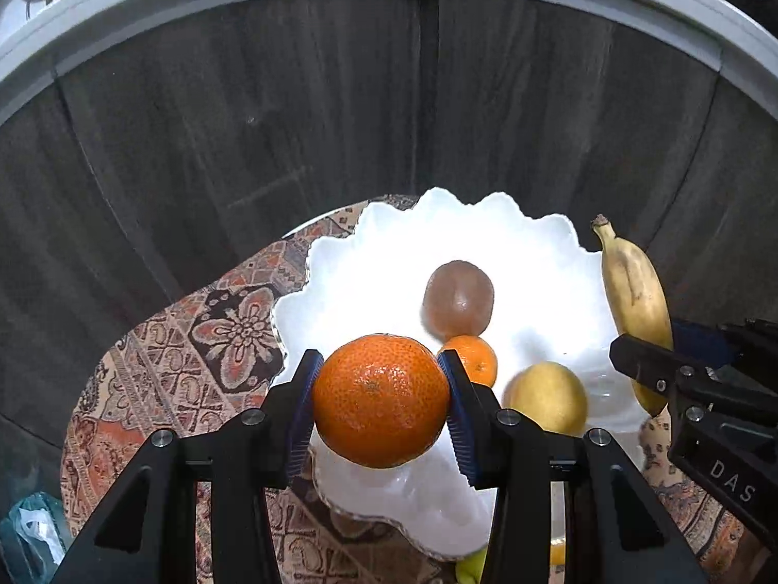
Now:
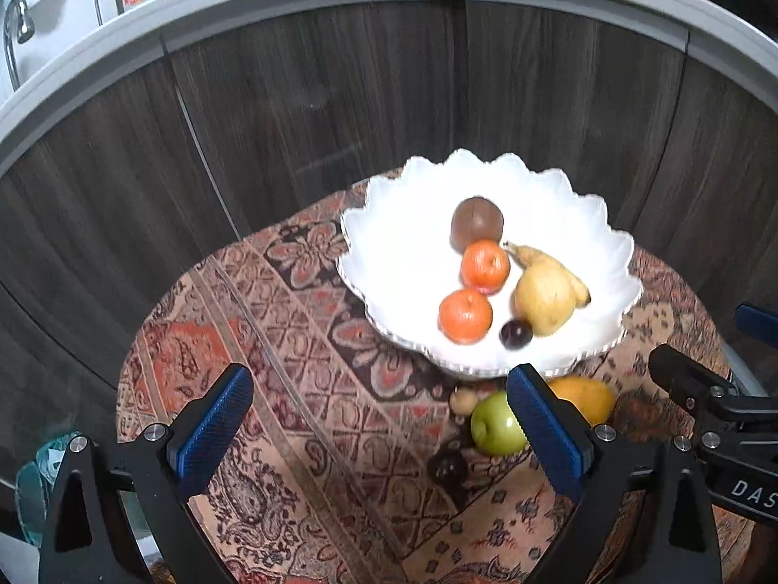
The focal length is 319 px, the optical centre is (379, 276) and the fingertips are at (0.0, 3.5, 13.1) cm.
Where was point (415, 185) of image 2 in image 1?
[376, 244]
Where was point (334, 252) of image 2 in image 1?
[271, 336]
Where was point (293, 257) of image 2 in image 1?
[223, 341]
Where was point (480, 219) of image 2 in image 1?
[463, 298]
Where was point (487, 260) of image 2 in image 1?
[472, 364]
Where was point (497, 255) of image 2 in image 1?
[484, 357]
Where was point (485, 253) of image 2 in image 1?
[470, 355]
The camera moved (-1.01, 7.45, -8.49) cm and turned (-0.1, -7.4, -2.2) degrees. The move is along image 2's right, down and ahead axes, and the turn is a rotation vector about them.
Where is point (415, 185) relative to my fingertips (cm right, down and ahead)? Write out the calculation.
Match in image 1: (376, 244)
Lens distortion: small
With the camera's turn undone = (376, 244) rotated by (0.1, 7.4, 2.2) degrees = (419, 244)
Disparity in y = 244 − 185 = 59 px
Pixels from centre = 244 − 276 = -32 px
Depth = (focal length × move down − pixels from centre × move ahead) / disparity = (319 × 7.45 − (-32) × (-8.49)) / 59 = (2376.55 − 271.68) / 59 = 2104.87 / 59 = 35.7 cm
Right of the camera ≈ 4.2 cm
Down from the camera ≈ -10.5 cm
From the fingertips = (right, down, depth) − fingertips = (4.2, -10.5, 35.7) − (0.0, 3.5, 13.1) = (4.2, -14.0, 22.6) cm
Is that point where the fingertips would close? no
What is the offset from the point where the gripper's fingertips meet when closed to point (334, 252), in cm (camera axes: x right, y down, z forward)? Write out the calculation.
Match in image 1: (271, 336)
Lens distortion: small
With the camera's turn undone = (271, 336) rotated by (0.1, 7.4, 2.2) degrees = (313, 330)
Disparity in y = 330 − 252 = 78 px
Pixels from centre = 330 − 276 = 54 px
Depth = (focal length × move down − pixels from centre × move ahead) / disparity = (319 × 7.45 − 54 × (-8.49)) / 78 = (2376.55 − (-458.46)) / 78 = 2835.01 / 78 = 36.3 cm
Right of the camera = (x − centre x) × depth / focal length = (334 − 379) × 36.3 / 319 = -5.1 cm
Down from the camera = (y − centre y) × depth / focal length = (252 − 276) × 36.3 / 319 = -2.7 cm
From the fingertips = (right, down, depth) − fingertips = (-5.1, -2.7, 36.3) − (0.0, 3.5, 13.1) = (-5.1, -6.2, 23.2) cm
Is that point where the fingertips would close? no
